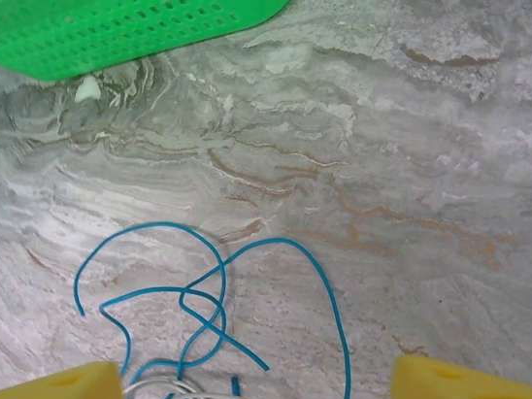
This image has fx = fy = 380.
Could you tell me how far to the left or right the green basket located at [44, 39] is from the fingers, in inches? Roughly is fine.
left: 4 in
How much up-down offset separates the green basket located at [44, 39] from the TCP's approach line in the tool frame, in inches? Roughly is fine.
up: 3 in
Give the depth of the green basket located at [44, 39] relative to the camera. In inches, please. Roughly is fine.
7 in
